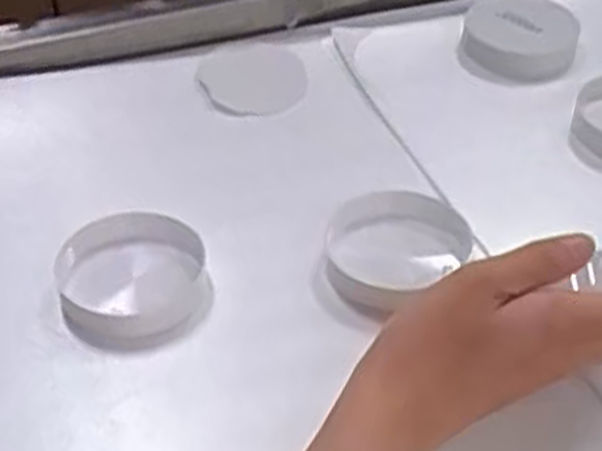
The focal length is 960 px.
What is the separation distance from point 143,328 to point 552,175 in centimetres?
27.1

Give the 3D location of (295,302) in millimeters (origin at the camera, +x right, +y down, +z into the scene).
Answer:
(-3, 40, 497)

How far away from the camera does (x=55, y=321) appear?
0.476 m

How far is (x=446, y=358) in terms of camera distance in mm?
383

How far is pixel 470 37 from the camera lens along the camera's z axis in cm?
64.7

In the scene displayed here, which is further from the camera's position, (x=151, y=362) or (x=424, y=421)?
(x=151, y=362)

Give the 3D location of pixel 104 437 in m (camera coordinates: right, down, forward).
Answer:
(-0.089, 0.096, 0.431)

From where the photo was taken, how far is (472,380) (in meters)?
0.383

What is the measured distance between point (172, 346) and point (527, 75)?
318 mm

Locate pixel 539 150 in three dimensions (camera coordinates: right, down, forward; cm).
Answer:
(14.6, -4.6, 59.6)

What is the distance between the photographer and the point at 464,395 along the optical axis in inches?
14.91

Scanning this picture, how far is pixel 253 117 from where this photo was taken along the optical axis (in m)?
0.616

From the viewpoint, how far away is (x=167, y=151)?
2.026ft

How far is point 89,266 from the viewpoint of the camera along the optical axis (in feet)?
1.661

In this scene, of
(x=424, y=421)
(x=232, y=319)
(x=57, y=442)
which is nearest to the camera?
(x=424, y=421)

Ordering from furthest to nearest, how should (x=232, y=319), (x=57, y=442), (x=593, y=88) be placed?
(x=593, y=88) → (x=232, y=319) → (x=57, y=442)

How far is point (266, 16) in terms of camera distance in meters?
0.662

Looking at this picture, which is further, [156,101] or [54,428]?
[156,101]

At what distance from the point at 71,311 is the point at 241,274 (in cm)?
9.6

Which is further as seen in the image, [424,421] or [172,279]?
[172,279]

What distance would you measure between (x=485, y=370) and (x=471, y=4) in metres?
0.361

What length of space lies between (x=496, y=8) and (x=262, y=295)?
0.291 meters

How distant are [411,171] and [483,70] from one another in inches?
4.83
